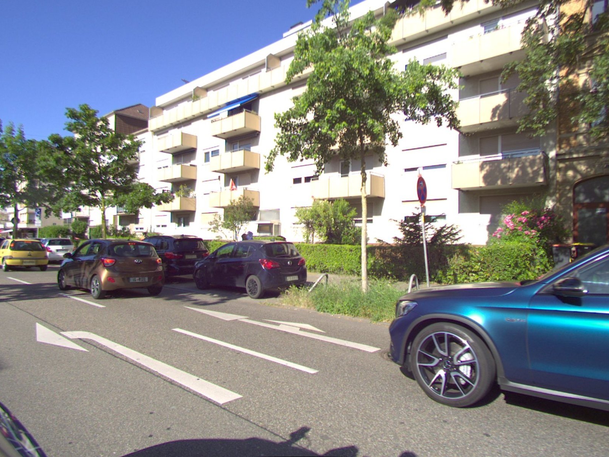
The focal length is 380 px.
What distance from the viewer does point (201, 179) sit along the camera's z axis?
108 feet

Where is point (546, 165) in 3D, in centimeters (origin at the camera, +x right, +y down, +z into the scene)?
(963, -244, 1516)

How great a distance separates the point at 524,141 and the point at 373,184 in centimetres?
708

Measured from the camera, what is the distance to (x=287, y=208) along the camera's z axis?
85.2 ft

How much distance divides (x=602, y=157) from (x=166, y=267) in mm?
16378

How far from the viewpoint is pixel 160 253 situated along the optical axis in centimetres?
990

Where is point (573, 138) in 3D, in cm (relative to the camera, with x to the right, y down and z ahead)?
(1096, -355, 1550)

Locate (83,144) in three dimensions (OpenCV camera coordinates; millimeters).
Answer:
(-9884, -3645, 16895)

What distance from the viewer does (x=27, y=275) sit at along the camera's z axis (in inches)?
609

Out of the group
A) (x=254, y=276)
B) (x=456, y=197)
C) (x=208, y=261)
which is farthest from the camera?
(x=456, y=197)

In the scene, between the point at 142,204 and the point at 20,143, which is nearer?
the point at 142,204

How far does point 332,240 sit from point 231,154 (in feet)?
46.3

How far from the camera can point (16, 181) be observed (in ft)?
88.8

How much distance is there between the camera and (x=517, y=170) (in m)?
15.5

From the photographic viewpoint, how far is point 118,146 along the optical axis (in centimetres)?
1749

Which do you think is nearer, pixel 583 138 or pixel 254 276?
pixel 254 276

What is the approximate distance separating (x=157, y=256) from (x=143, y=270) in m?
0.54

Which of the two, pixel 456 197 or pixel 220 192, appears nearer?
pixel 456 197

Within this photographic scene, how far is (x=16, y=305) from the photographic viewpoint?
26.6 feet

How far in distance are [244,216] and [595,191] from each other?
626 inches

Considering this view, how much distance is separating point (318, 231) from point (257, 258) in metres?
9.15

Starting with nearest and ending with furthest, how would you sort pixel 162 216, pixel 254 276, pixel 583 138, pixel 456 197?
pixel 254 276 < pixel 583 138 < pixel 456 197 < pixel 162 216

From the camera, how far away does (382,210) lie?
69.7ft
